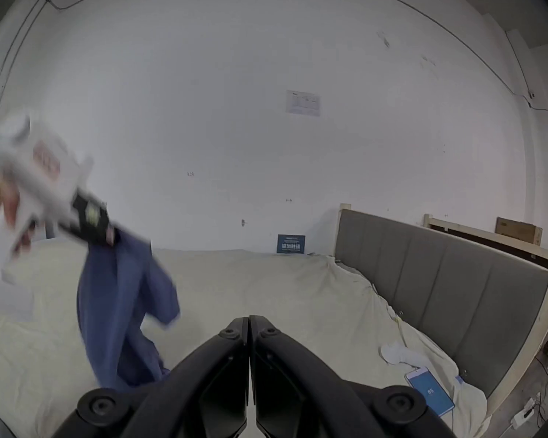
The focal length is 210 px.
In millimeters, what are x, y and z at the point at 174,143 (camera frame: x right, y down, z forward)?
(-599, -473, 1145)

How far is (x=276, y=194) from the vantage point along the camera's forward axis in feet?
4.174

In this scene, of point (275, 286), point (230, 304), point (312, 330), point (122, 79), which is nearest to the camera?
point (312, 330)

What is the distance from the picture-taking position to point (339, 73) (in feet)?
3.971

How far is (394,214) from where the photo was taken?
1.399m

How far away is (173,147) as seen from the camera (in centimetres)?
114.7

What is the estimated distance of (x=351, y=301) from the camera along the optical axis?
0.682 meters

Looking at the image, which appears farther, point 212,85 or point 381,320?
point 212,85

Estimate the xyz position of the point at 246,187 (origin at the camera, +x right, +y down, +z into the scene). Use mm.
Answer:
(-162, -188, 1243)

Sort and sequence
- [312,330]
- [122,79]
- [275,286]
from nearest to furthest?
[312,330] < [275,286] < [122,79]

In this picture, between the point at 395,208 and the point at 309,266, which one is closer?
the point at 309,266

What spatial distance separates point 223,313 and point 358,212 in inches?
31.41

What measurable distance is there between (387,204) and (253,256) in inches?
39.57

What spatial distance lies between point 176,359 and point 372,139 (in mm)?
1564

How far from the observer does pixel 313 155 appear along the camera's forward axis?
1.269 meters

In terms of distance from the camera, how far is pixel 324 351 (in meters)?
0.446

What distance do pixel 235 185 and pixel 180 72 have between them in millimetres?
872

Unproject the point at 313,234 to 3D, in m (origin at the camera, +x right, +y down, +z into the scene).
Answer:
(0.252, 0.097, 1.334)

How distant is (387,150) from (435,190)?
1.965 feet

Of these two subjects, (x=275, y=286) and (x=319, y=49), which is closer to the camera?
(x=275, y=286)

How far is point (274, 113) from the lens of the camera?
120.2cm

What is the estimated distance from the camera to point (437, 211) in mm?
1458

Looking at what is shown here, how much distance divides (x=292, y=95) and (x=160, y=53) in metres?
0.982
